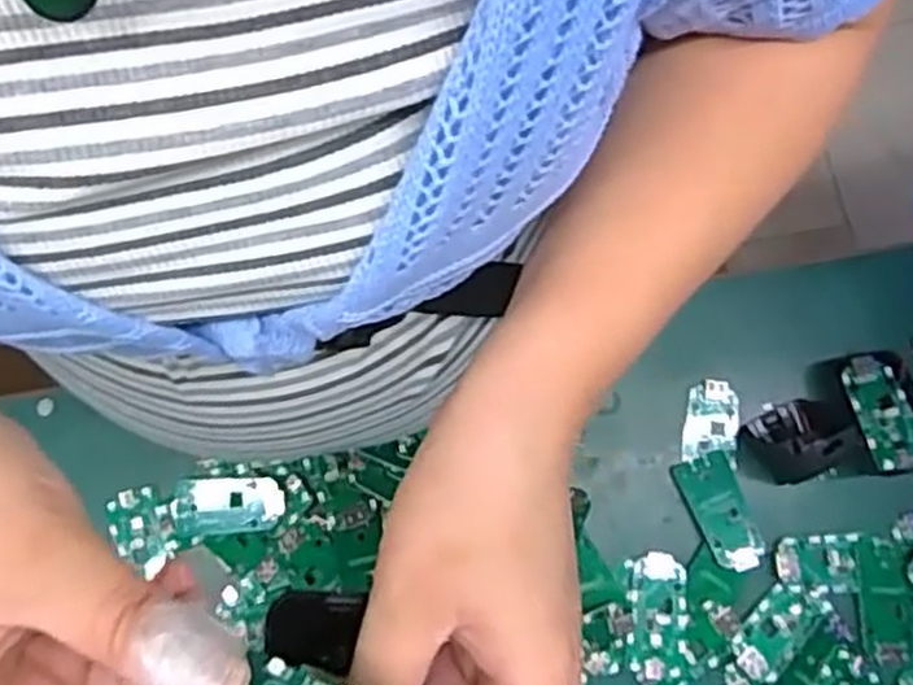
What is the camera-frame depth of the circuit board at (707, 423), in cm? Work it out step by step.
Edge pixels: (726, 381), (681, 462)
Actual span parallel to the image plane ≈ 5.5 cm
Apparent span = sqrt((726 - 681)^2 + (462 - 381)^2) = 93 px
Focal length ≈ 900 px
Distance from the camera = focal length * actual span / apparent span = 900 * 5.5 / 93 = 53.2 cm
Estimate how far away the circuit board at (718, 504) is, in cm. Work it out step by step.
Edge pixels: (699, 455), (745, 572)
Actual span parallel to the image plane ≈ 7.2 cm
Apparent span = sqrt((745 - 699)^2 + (572 - 455)^2) = 126 px
Distance from the camera = focal length * actual span / apparent span = 900 * 7.2 / 126 = 51.4 cm
